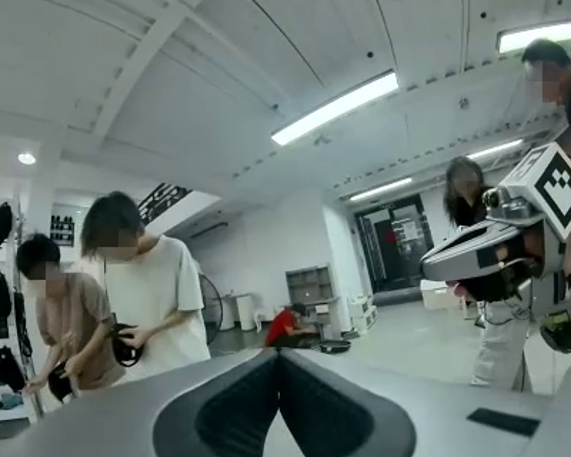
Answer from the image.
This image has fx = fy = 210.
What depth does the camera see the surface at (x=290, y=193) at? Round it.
Maybe 435 centimeters.
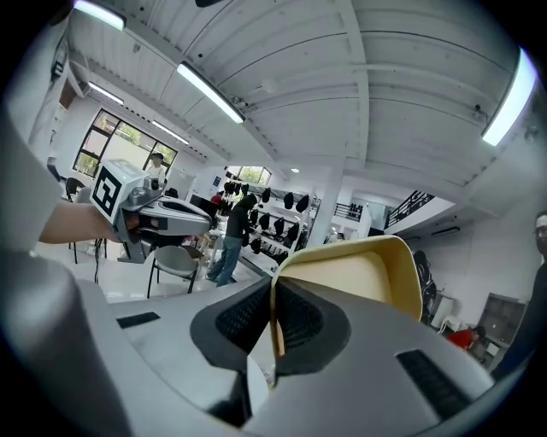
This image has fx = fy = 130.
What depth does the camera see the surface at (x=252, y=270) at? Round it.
Maybe 259 centimeters.
